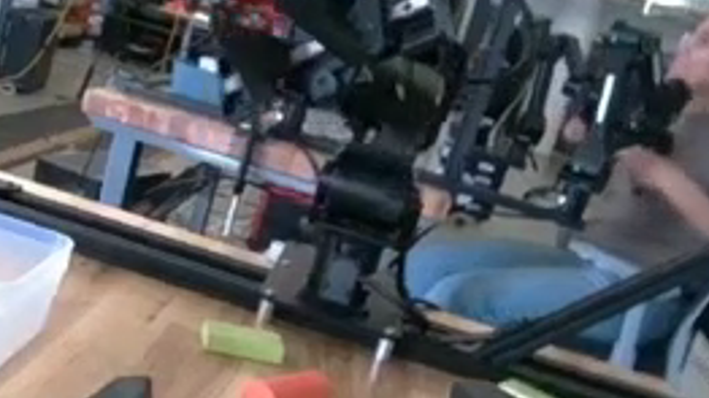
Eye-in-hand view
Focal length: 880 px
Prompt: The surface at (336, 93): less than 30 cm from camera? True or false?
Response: false

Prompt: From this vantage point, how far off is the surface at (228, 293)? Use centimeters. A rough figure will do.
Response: 77 cm

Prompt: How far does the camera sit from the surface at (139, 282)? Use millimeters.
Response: 751 mm

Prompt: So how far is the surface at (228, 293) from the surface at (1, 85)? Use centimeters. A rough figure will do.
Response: 429 cm

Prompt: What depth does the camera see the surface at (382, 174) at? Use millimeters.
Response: 765 mm

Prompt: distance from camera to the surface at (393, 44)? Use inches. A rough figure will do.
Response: 25 in

